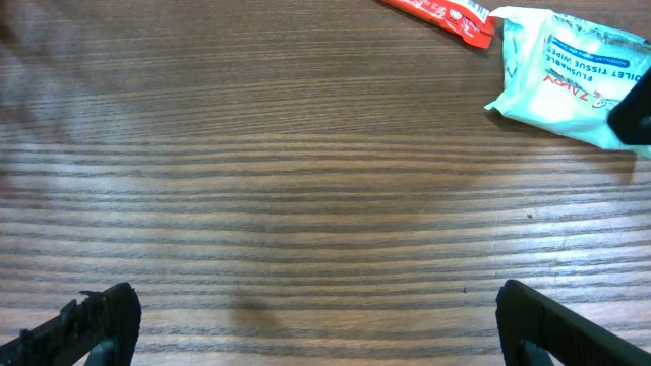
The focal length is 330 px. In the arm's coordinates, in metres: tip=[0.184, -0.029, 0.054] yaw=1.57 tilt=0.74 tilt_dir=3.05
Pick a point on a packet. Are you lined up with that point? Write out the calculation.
Packet: at (577, 61)
Going straight down, the gripper lands at: (311, 291)
Offset right in the image: about 0.147 m
Offset up in the image: about 0.126 m
Image right, in the arm's axes = (cos(yaw), sin(yaw)) = (cos(1.57), sin(1.57)) = (0.001, 1.000)
Image up, in the arm's axes = (-sin(yaw), cos(yaw)) = (-1.000, 0.001)
Move = offset right * image right + offset up * image up = 0.147 * (0.001, 1.000) + 0.126 * (-1.000, 0.001) = (-0.126, 0.147) m
Goal = tip + move = (0.184, -0.029) + (-0.126, 0.147) = (0.058, 0.118) m
Distance to move = sqrt((-0.126)^2 + 0.147^2) = 0.194 m
Lined up (within 0.02 m)? 0.194 >= 0.02, so no
